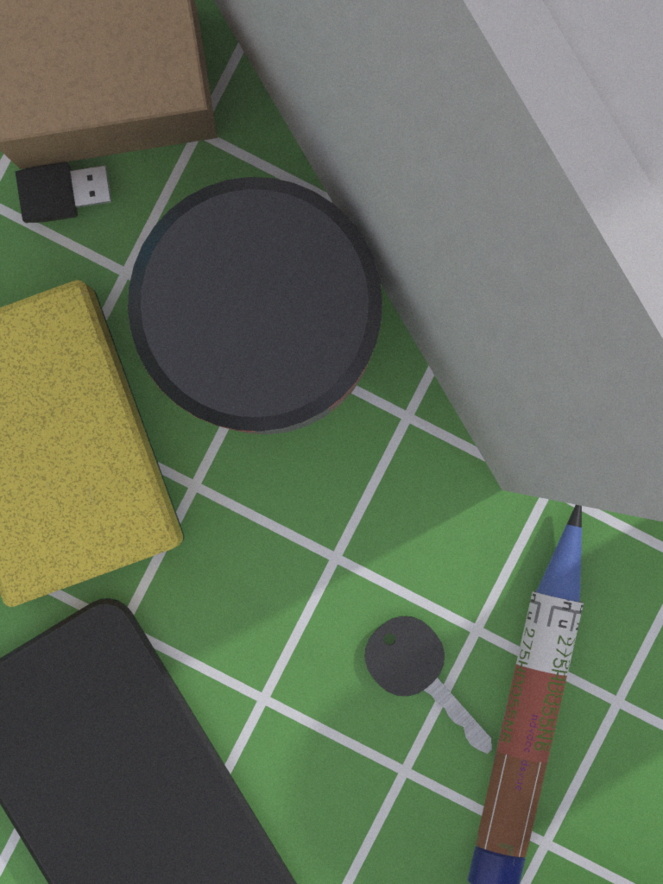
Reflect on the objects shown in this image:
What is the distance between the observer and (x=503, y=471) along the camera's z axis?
78.5 centimetres

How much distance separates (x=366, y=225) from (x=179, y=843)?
0.224 m

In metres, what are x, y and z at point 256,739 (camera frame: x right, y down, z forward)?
(-0.025, 0.099, 0.849)

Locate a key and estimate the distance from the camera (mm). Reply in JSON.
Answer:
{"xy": [418, 670], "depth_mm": 846}

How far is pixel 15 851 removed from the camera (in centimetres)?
84.9

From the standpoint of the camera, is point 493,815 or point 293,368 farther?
point 493,815

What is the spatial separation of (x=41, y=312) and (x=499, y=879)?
0.235m

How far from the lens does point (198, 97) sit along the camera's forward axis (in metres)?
0.779

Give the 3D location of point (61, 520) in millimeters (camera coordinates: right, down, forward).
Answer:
(-85, 25, 810)

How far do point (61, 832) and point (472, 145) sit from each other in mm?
491

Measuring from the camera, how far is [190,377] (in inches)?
29.11

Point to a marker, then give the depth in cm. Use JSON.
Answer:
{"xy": [531, 716], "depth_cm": 83.2}

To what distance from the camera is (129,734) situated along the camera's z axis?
2.758 ft

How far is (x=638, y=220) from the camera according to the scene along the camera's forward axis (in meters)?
0.320

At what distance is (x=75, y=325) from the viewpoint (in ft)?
2.660

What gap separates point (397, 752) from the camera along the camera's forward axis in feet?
2.785

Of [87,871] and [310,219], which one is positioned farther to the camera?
[87,871]

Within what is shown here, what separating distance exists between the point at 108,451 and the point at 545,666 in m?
0.158

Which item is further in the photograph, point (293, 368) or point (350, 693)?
point (350, 693)
